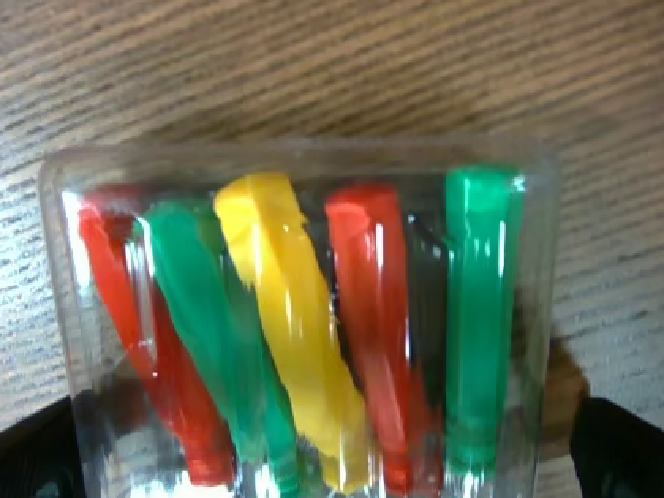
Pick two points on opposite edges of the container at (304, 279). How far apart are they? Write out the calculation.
Physical span ~ 8.9 cm
Opposite edges: (61, 328), (548, 326)
Apparent span = sqrt((548 - 61)**2 + (328 - 326)**2) = 487 px
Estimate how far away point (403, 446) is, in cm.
7.6
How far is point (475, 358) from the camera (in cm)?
7.5
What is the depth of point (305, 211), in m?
0.069
